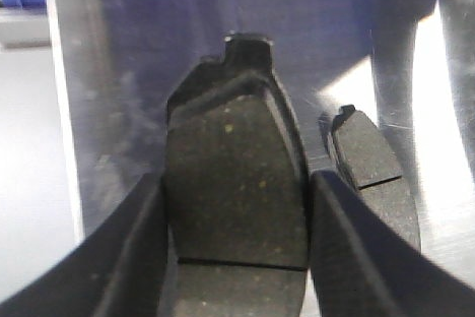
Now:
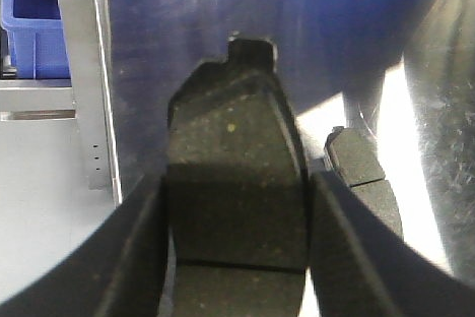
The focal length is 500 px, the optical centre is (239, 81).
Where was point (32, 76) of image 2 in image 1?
[18, 4]
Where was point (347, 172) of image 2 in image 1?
[355, 169]
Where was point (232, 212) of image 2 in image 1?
moved
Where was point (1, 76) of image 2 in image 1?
out of view
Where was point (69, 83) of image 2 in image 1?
hidden
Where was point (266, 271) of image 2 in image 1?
moved
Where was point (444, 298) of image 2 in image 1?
on the gripper
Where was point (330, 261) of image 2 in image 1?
on the gripper
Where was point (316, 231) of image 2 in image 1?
on the gripper
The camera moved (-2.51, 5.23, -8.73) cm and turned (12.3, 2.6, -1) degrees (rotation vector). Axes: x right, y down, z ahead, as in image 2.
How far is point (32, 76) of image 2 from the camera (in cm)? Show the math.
Same point in image 1: (18, 4)
Lens distortion: small
Without the rotation = (18, 4) rotated by (-12.3, -2.6, 1) degrees = (-7, 107)
Parallax in x = -7 - 32 = -39 px
Pixels from centre = -7 - 239 = -246 px
Depth = (focal length * move right - pixels from centre * move ahead) / parallax = (500 * (-2.51) - (-246) * (-8.73)) / (-39) = (-1255 - 2147.58) / (-39) = -3402.58 / (-39) = 87.2 cm
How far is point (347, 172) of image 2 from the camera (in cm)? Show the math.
Same point in image 1: (355, 169)
Lens distortion: small
Without the rotation = (355, 169) rotated by (-12.3, -2.6, 1) degrees = (335, 286)
Parallax in y = 286 - 172 = 114 px
Pixels from centre = 286 - 81 = 205 px
Depth = (focal length * move down - pixels from centre * move ahead) / parallax = (500 * 5.23 - 205 * (-8.73)) / 114 = (2615 - (-1789.65)) / 114 = 4404.65 / 114 = 38.6 cm
